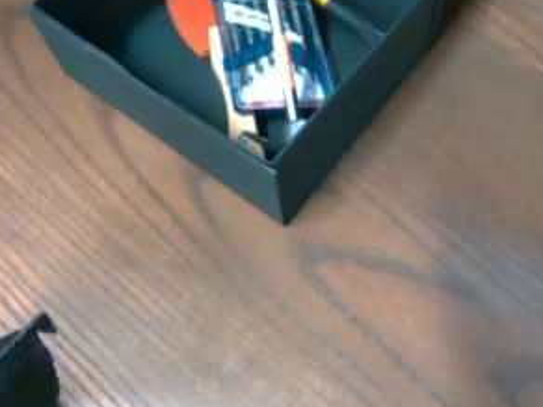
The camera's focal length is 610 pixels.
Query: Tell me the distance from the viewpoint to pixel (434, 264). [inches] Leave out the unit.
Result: 14.8
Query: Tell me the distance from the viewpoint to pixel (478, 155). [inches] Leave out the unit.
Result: 15.9
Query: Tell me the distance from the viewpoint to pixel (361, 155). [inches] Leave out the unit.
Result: 16.2
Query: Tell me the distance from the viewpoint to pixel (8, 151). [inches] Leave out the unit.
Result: 17.0
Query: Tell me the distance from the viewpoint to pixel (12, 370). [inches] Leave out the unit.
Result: 3.5
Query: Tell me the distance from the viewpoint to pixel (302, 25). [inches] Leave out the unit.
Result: 17.2
